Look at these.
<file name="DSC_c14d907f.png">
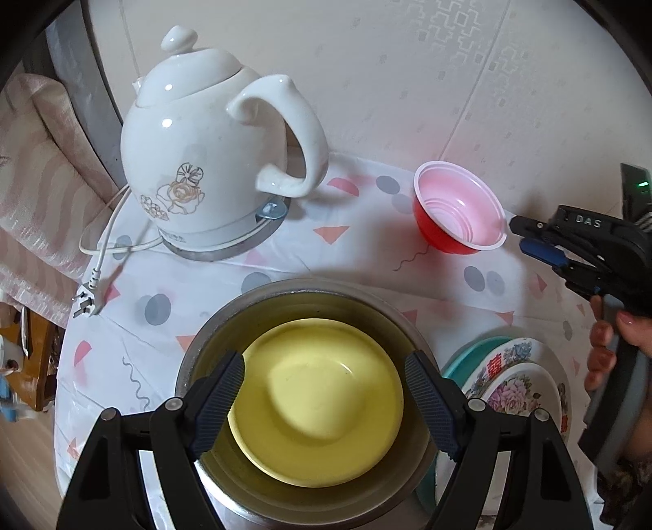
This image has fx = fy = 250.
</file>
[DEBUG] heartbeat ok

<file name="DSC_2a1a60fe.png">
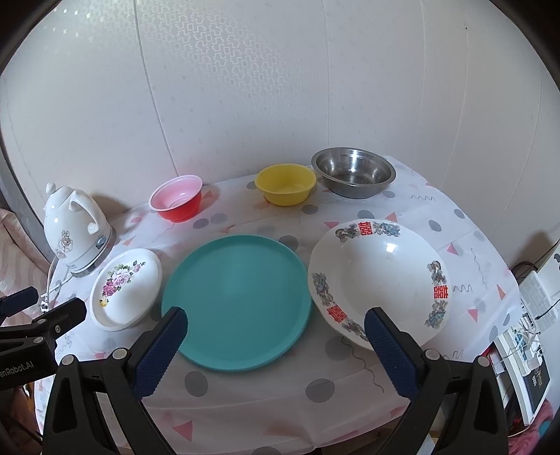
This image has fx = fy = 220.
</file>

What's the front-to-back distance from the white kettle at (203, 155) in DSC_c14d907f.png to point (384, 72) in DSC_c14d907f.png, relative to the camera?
approximately 2.0 inches
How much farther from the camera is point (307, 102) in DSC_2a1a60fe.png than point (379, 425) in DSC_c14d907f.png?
10.9 inches
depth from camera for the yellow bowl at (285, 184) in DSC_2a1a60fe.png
approximately 17.6 inches
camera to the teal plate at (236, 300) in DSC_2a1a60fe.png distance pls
approximately 10.7 inches
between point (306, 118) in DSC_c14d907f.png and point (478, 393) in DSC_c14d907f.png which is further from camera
point (478, 393) in DSC_c14d907f.png
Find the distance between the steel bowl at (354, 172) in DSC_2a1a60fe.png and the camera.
approximately 17.8 inches
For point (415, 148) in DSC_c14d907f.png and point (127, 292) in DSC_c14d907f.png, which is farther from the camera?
point (415, 148) in DSC_c14d907f.png
